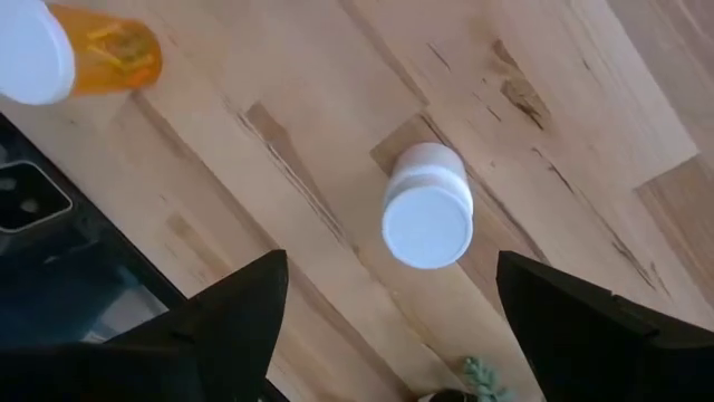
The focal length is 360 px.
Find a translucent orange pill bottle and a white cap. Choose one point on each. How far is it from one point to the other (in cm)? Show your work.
Translucent orange pill bottle: at (75, 51), depth ≈ 15.7 cm
White cap: at (427, 219), depth ≈ 14.1 cm
Difference across the image ≈ 16.7 cm
Depth difference = 15.7 − 14.1 = 1.6 cm
Straight-line distance = √(difference across the image² + depth difference²) = √(16.7² + 1.6²) = 16.8 cm
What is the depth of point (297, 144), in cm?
21.5
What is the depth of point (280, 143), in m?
0.217
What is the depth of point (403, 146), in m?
0.204
